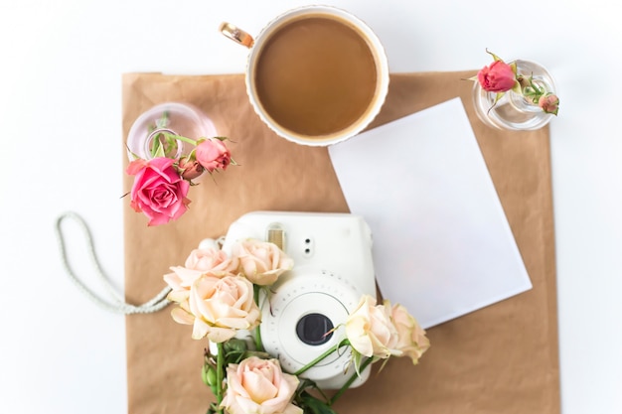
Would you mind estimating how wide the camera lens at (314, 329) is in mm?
22
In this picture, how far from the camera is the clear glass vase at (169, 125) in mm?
598
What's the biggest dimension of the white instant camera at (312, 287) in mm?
113
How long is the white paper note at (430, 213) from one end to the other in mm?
148
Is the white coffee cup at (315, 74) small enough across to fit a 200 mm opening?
Yes.
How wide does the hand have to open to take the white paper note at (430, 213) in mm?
94
